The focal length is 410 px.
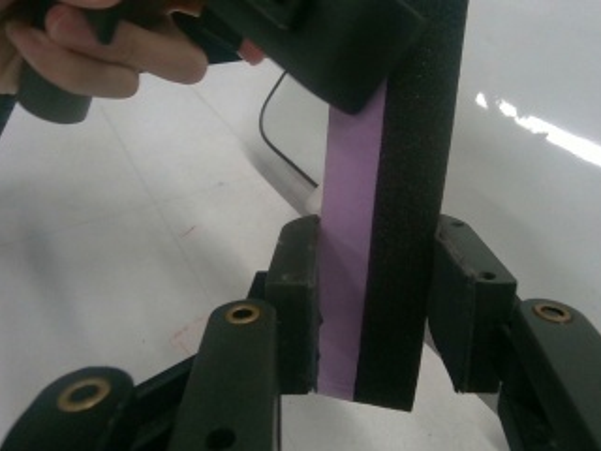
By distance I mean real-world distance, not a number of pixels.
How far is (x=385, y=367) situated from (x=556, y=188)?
0.139m

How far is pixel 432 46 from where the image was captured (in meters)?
0.082

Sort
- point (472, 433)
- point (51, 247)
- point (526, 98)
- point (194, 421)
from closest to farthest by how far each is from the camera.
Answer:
point (194, 421), point (472, 433), point (526, 98), point (51, 247)

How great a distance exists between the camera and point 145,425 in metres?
0.063

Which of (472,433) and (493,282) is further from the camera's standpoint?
(472,433)

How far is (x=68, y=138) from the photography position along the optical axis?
36.3cm

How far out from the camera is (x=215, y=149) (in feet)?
1.176

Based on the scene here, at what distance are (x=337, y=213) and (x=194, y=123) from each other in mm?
337

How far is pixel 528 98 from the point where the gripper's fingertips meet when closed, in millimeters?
146

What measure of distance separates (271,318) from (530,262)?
0.507 ft

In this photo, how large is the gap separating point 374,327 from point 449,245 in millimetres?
25

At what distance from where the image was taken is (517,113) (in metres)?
0.198

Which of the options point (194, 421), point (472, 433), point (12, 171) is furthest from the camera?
point (12, 171)

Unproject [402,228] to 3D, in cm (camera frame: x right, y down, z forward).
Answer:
(2.2, 0.1, 8.8)

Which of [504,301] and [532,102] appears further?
[532,102]

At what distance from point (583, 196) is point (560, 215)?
1.2 centimetres

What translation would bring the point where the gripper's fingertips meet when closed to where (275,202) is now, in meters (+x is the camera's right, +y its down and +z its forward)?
(-0.037, -0.024, 0.191)

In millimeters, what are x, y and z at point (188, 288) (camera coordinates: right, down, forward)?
(-63, 36, 238)

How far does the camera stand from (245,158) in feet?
1.146

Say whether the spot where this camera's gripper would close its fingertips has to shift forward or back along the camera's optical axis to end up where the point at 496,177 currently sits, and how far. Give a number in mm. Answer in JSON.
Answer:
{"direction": "forward", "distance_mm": 86}

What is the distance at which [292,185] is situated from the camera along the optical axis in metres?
0.320

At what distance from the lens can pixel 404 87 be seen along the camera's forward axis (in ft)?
0.273

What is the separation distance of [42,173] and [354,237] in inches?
12.27

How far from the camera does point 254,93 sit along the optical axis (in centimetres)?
45.5

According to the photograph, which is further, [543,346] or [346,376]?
[346,376]

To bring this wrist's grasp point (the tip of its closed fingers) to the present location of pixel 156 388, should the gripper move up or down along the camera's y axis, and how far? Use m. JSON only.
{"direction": "down", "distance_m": 0.018}

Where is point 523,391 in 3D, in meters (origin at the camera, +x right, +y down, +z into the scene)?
(0.038, 0.028, 0.066)
